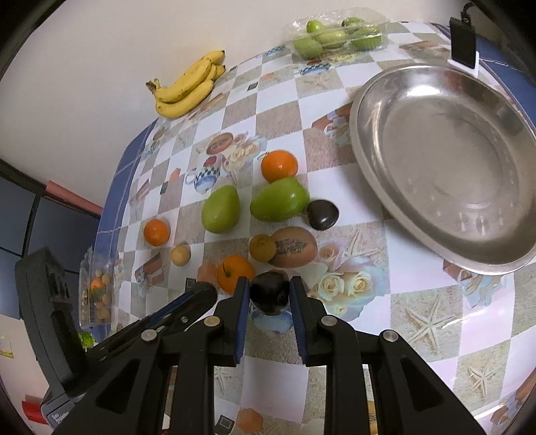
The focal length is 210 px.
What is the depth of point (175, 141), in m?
0.372
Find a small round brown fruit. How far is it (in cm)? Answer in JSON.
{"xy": [261, 245], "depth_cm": 17.9}
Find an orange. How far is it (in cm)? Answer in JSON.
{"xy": [278, 163], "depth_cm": 18.3}
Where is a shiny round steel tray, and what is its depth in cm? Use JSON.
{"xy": [436, 172], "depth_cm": 13.4}
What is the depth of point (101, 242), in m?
0.481
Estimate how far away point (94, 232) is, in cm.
106.5
